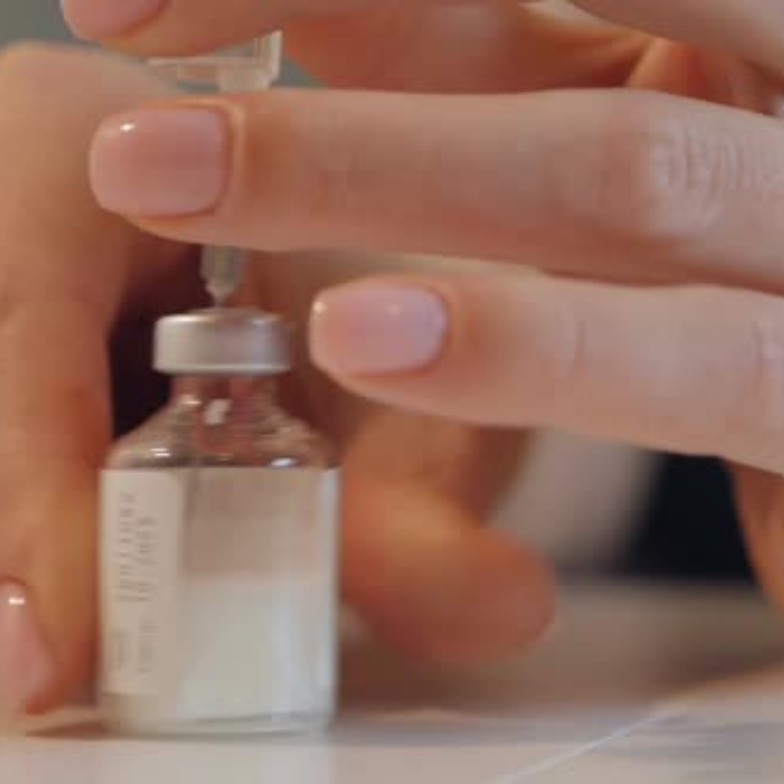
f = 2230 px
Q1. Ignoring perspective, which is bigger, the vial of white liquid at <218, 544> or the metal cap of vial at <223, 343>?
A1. vial of white liquid

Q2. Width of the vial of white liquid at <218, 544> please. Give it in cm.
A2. 2.3

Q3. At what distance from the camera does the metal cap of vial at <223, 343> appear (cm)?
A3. 22.0

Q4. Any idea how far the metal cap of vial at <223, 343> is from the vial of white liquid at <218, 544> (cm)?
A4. 2.0

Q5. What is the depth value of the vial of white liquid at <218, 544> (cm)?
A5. 21.6

